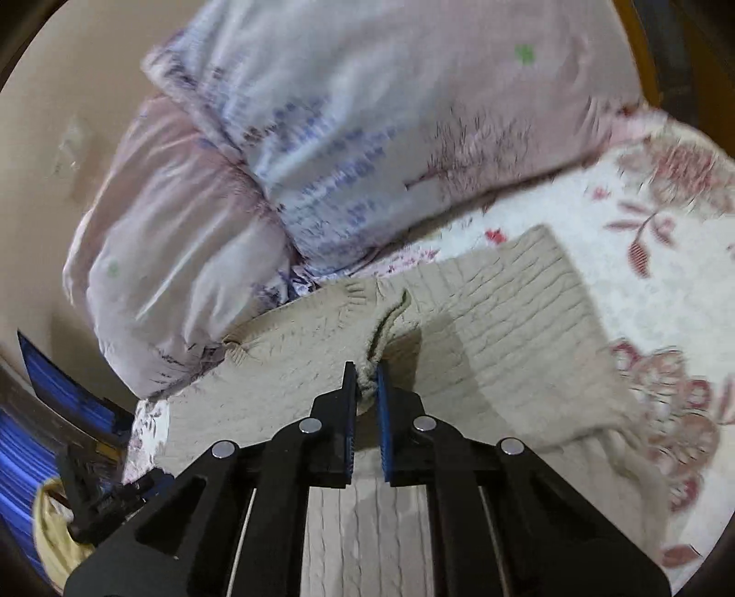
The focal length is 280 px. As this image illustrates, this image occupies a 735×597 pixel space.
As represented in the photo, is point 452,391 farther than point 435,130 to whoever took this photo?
No

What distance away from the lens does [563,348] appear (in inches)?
4.99

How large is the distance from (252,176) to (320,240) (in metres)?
0.113

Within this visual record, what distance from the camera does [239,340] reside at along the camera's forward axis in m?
0.329

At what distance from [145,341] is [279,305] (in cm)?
23.2

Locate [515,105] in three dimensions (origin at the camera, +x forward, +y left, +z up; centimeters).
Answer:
(17.6, -13.1, 17.0)

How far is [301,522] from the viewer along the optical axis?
0.047 m

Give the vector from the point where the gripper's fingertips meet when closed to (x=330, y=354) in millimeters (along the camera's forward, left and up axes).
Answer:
(110, 32, -10)

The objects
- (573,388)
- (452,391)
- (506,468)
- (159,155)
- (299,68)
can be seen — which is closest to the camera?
(506,468)

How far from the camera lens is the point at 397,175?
9.37 inches

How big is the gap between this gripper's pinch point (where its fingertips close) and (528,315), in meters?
0.106

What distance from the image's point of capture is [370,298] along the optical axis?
25.4cm

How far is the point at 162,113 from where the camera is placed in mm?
212

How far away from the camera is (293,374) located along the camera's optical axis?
0.251m

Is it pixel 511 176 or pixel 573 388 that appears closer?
pixel 573 388

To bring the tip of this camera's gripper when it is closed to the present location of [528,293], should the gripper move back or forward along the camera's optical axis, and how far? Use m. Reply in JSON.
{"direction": "forward", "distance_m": 0.032}

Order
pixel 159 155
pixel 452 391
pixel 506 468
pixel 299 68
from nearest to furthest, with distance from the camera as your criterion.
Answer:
1. pixel 506 468
2. pixel 452 391
3. pixel 299 68
4. pixel 159 155

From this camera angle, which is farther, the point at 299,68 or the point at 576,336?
the point at 299,68

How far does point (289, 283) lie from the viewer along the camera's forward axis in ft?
1.055

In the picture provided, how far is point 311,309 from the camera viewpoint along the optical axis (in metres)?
0.295

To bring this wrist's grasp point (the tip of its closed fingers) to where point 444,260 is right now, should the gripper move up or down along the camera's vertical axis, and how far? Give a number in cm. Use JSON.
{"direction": "up", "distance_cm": 7.1}

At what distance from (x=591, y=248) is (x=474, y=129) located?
0.458 ft

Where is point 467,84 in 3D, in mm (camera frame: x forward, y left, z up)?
(171, -84, 180)

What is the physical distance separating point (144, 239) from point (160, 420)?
349 millimetres

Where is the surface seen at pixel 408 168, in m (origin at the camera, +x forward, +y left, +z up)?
(0.233, -0.038, 0.119)

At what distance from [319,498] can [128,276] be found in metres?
0.342

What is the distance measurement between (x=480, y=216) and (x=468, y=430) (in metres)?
0.204
